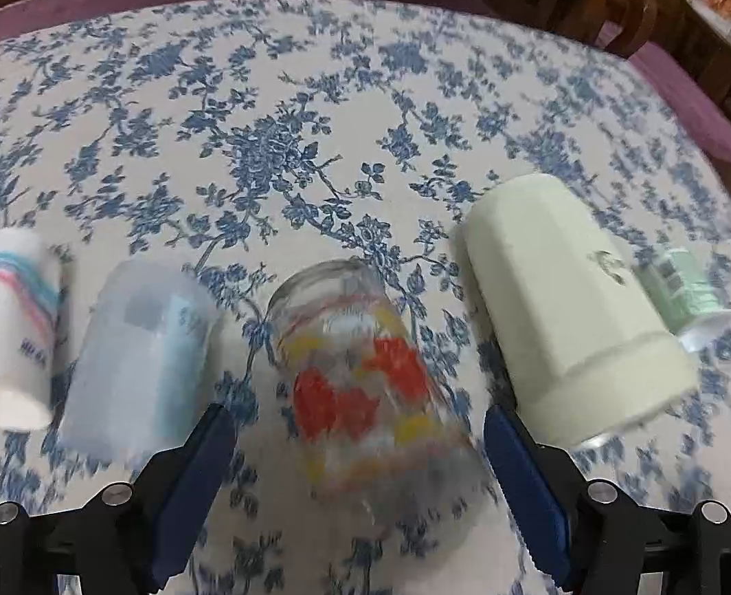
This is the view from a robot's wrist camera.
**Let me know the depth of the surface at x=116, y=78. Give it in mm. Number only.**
294

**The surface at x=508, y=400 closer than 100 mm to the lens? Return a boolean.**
false

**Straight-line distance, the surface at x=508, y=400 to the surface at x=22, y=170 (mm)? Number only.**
373

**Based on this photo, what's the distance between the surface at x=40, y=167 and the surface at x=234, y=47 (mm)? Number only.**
207

